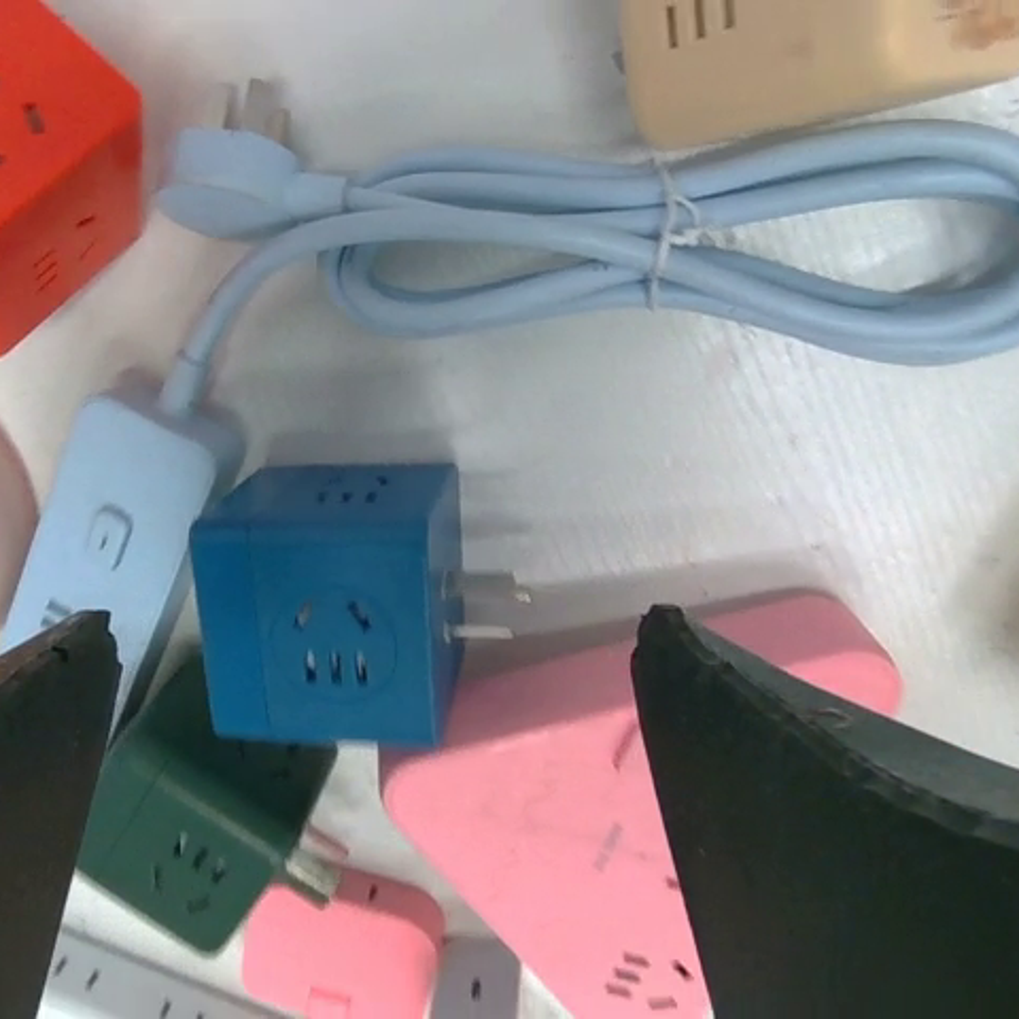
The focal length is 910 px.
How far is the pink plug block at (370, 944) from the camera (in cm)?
32.2
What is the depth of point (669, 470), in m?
0.263
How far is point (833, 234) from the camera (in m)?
0.228
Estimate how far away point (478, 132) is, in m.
0.245
